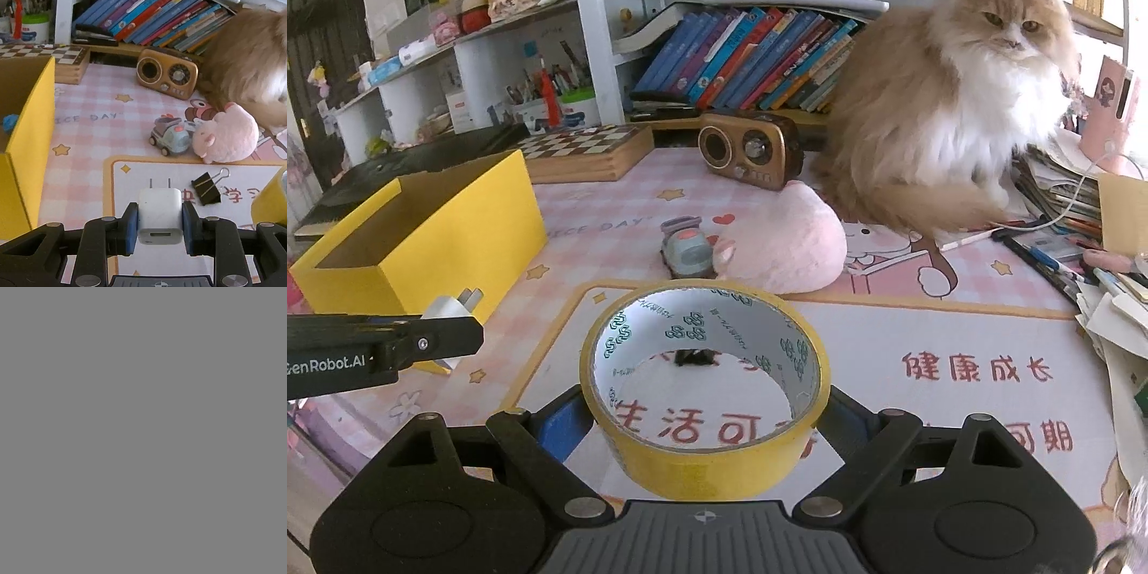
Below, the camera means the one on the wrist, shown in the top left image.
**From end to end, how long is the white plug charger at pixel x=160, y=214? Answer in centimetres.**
3 cm

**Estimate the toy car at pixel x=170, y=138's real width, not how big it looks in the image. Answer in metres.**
0.06 m

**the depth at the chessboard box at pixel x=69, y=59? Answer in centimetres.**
49 cm

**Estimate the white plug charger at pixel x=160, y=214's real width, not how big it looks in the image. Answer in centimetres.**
2 cm

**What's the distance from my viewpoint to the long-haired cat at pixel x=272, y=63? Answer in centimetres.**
49 cm

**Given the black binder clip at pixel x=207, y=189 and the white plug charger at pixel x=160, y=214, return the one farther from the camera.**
the black binder clip

